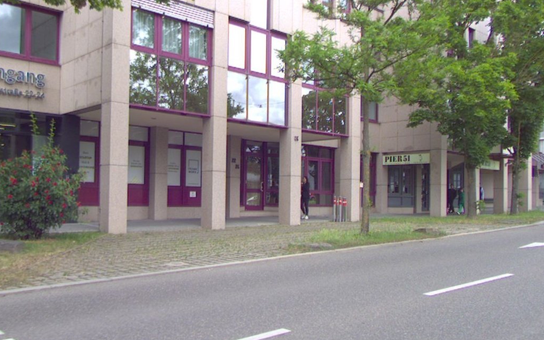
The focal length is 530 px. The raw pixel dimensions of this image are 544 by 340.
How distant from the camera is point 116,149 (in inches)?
548

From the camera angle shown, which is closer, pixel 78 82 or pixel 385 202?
pixel 78 82

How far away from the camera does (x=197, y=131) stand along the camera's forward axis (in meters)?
20.7

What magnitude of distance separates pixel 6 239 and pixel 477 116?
785 inches

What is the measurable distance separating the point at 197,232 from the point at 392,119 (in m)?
17.1

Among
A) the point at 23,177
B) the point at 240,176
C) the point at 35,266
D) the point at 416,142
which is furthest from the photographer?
the point at 416,142

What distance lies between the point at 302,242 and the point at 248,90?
722 centimetres

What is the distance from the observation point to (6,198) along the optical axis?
34.5 feet

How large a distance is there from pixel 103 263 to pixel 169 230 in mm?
6220

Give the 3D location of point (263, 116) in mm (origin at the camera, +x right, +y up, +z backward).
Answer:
(-337, 1791, -18502)

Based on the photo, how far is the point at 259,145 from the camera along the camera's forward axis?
26.3 meters

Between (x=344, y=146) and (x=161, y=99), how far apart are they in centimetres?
946

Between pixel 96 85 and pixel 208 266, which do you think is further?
pixel 96 85

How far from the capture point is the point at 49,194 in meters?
11.0

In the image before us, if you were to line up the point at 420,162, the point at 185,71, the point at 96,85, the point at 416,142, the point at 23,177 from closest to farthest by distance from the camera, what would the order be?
the point at 23,177
the point at 96,85
the point at 185,71
the point at 416,142
the point at 420,162

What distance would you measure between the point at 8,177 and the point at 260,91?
31.9ft

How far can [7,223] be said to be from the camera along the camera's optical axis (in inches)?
429

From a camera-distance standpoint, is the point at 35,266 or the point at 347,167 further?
the point at 347,167

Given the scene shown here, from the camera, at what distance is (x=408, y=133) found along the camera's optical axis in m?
29.0

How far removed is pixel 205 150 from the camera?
665 inches

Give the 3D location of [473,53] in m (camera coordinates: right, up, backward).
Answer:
(8.83, 4.99, -25.68)

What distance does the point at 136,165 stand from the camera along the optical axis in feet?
60.8

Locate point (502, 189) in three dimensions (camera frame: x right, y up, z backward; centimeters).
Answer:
(1308, -113, -3336)
